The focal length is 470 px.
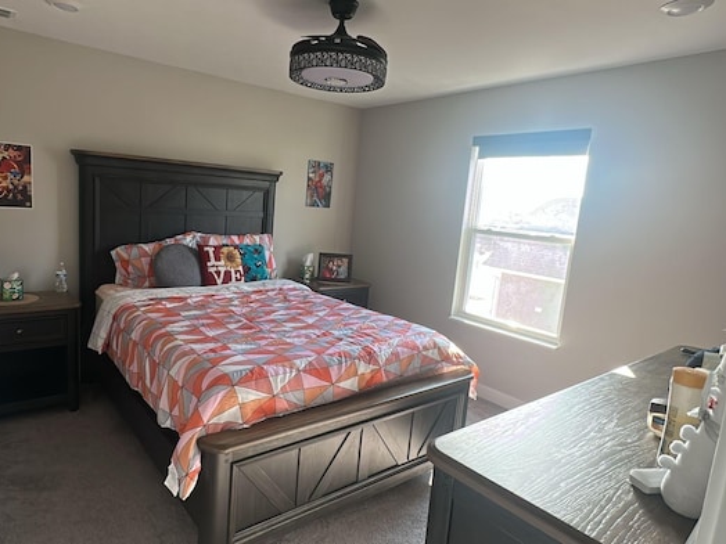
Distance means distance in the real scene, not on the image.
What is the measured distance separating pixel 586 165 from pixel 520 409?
241 cm

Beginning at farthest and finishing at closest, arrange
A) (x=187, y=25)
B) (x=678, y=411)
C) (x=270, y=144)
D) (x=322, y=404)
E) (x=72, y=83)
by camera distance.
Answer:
1. (x=270, y=144)
2. (x=72, y=83)
3. (x=187, y=25)
4. (x=322, y=404)
5. (x=678, y=411)

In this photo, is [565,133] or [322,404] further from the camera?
[565,133]

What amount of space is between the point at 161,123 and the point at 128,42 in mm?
655

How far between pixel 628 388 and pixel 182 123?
3.50 meters

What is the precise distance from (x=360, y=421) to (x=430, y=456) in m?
1.16

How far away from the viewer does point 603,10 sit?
220 centimetres

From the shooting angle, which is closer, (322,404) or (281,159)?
(322,404)

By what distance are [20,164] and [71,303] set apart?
3.40 ft

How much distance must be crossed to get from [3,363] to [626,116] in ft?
14.3

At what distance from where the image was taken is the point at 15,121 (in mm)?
3017

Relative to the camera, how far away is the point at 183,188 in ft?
12.1

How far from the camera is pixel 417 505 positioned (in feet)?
7.87

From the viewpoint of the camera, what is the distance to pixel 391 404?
2.31 metres

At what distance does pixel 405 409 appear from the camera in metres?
2.39

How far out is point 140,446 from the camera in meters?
2.65

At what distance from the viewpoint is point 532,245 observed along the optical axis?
142 inches

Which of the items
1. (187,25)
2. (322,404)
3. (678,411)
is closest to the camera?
(678,411)

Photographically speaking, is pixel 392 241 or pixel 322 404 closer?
pixel 322 404

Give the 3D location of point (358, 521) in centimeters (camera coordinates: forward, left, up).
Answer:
(223, 2, -118)

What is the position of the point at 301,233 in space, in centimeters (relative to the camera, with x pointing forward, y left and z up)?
(460, 61, 38)

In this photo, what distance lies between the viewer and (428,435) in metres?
2.56

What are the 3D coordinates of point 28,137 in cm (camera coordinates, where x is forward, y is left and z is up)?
(307, 224, 90)
